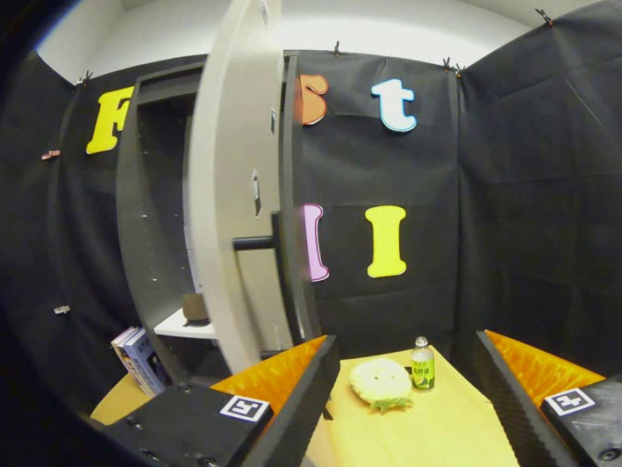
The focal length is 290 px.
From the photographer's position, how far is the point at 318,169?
1.036m

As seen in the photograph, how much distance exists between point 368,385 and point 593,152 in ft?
3.081

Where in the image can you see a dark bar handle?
(254, 243)

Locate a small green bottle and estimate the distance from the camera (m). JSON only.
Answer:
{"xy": [423, 366], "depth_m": 0.638}

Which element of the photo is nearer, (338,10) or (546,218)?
(546,218)

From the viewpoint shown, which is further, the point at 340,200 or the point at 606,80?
the point at 340,200

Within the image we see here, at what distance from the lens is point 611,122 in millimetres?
360

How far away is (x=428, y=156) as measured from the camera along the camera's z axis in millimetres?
1052

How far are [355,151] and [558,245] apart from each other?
0.804 metres

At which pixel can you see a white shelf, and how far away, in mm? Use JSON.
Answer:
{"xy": [180, 326], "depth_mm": 567}

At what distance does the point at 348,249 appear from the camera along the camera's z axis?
1.071 metres

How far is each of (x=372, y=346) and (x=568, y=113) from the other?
122.5 cm

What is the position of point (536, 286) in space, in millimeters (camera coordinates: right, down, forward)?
(691, 214, 691)

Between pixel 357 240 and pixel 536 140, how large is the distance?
29.74 inches

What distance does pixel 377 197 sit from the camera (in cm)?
105.7

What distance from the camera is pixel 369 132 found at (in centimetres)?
103.4

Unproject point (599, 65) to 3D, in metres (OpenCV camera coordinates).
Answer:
(0.699, -0.524, 0.326)

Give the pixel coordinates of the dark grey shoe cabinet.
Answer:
(145,179)

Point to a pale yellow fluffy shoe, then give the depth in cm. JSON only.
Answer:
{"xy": [382, 384], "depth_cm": 64.3}

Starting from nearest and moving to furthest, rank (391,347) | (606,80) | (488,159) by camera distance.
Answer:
(606,80) < (488,159) < (391,347)

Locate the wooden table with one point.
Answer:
(408, 451)

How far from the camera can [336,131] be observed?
3.367ft

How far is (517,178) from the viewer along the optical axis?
75.1 centimetres
